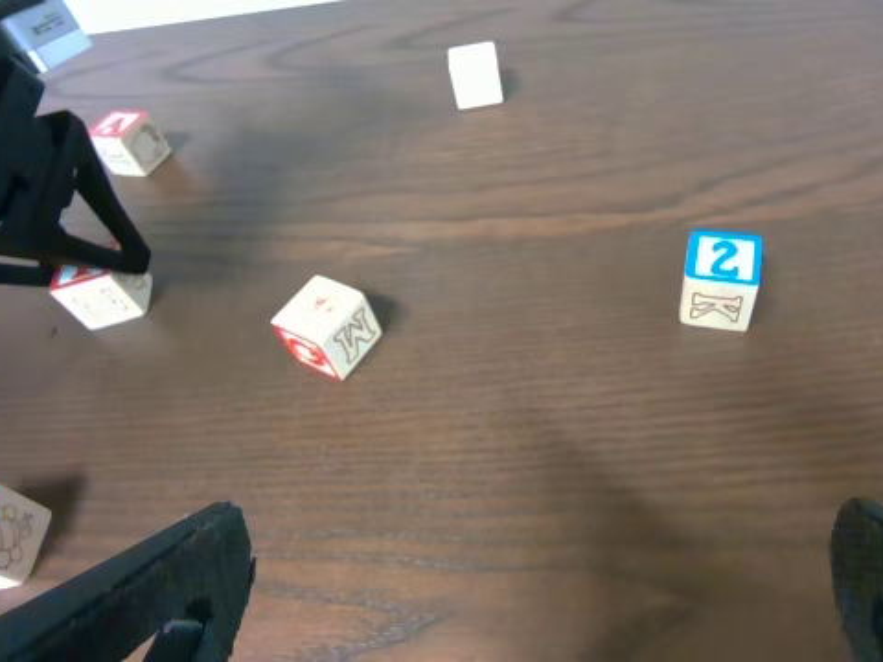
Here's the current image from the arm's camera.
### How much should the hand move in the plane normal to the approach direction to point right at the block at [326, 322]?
To center the block at [326, 322] on the tool axis, the gripper moves 8.8 cm to the left and 3.1 cm down.

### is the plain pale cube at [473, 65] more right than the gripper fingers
No

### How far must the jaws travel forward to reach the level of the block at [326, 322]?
Roughly 15.8 cm.

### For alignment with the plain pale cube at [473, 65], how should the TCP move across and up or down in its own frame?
Move the gripper 4.0 cm to the left and 6.6 cm up.

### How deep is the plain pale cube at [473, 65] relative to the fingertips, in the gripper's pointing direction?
About 34.9 cm.

